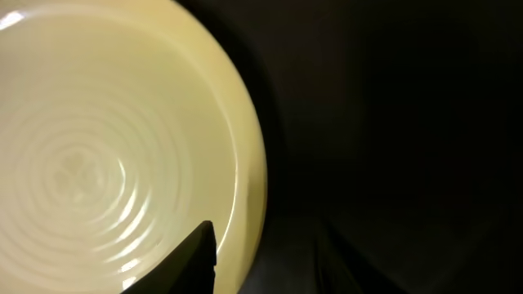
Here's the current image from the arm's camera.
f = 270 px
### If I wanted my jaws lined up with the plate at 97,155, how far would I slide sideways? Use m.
0.08m to the left

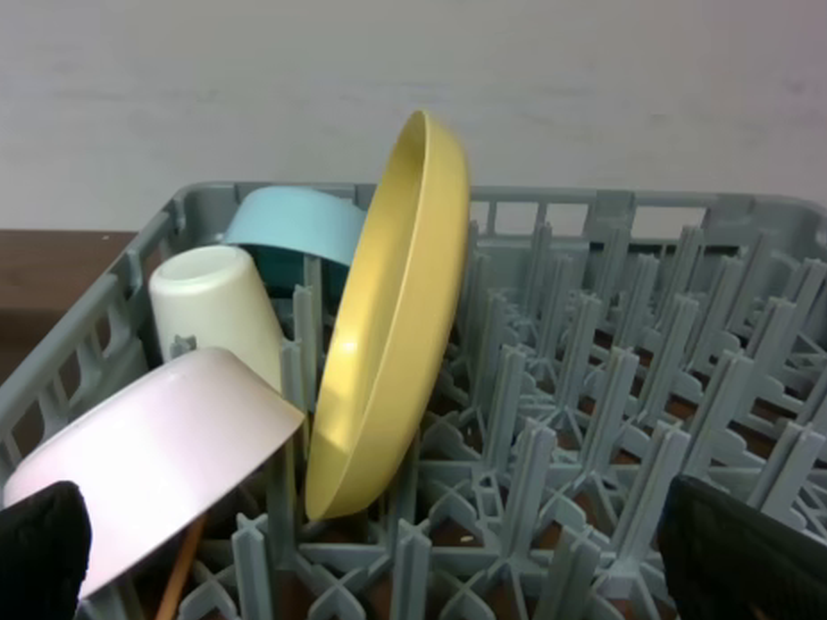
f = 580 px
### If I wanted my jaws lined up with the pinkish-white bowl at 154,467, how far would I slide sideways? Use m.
0.07m to the left

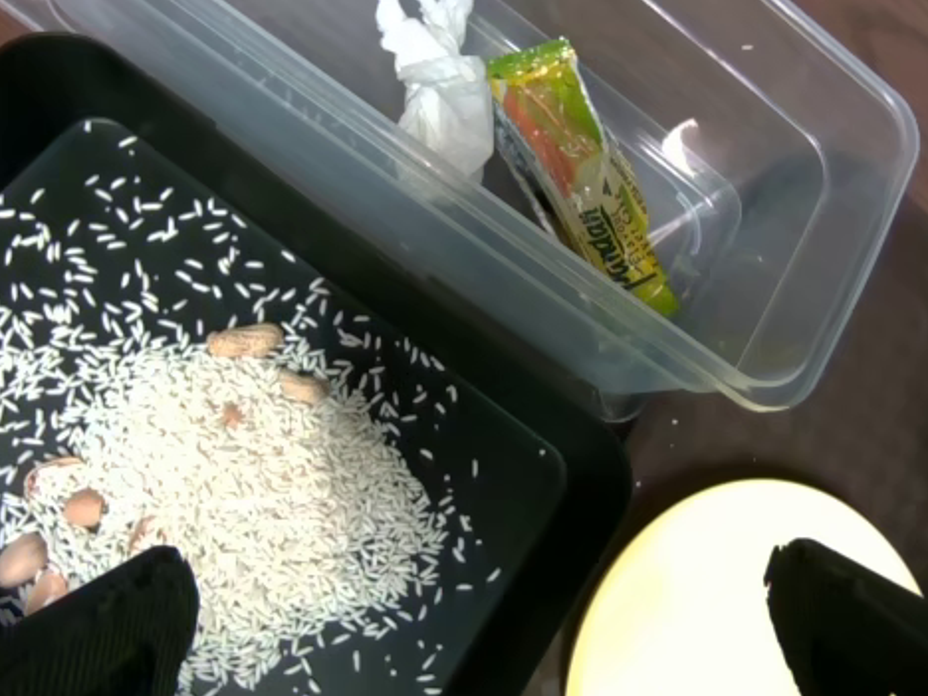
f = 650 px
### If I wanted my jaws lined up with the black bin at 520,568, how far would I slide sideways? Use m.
0.02m to the right

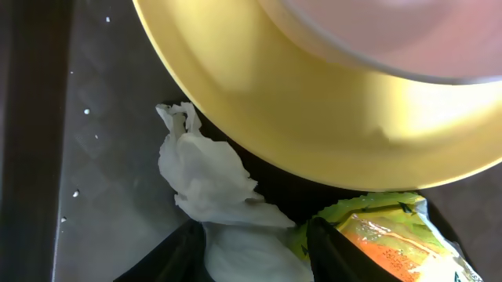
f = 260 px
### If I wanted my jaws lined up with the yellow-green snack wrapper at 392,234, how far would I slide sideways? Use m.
0.05m to the right

